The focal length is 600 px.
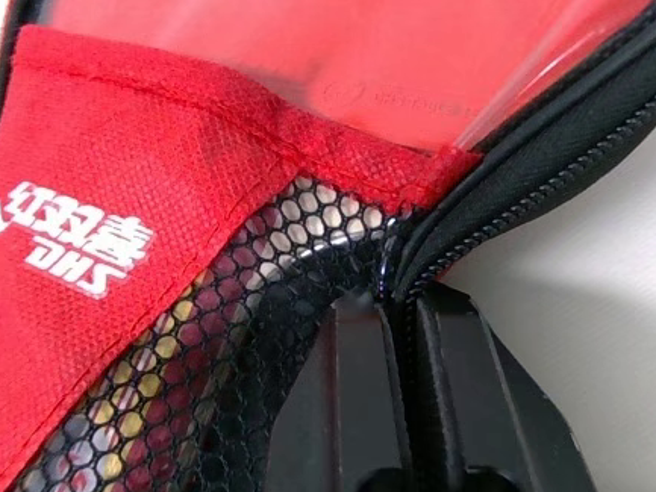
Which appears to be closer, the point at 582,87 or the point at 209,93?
the point at 582,87

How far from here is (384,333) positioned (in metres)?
0.076

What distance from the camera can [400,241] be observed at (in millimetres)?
86

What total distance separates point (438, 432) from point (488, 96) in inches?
2.11

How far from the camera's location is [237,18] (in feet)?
0.379

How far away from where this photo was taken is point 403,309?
0.270ft

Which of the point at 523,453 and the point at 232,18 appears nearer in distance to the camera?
the point at 523,453

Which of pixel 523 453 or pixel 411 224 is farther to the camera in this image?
pixel 411 224

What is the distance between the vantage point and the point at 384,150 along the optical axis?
9.4 centimetres

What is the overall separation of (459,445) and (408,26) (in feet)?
0.239

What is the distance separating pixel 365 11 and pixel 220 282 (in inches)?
2.18

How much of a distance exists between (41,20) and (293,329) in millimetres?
105

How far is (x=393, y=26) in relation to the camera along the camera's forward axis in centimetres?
10.5

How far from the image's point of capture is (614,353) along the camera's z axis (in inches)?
3.67

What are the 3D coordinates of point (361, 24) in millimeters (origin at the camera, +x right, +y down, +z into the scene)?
(6, -40, 107)

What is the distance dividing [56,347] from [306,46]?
6.8cm

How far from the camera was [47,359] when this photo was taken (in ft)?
0.327

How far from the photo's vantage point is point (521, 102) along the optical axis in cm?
8.5

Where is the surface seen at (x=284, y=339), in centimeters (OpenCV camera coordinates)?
(-0.7, 1.4, 9.2)

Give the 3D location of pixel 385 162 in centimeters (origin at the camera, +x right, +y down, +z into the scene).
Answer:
(0.9, -1.3, 9.4)

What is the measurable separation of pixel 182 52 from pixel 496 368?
0.085 m
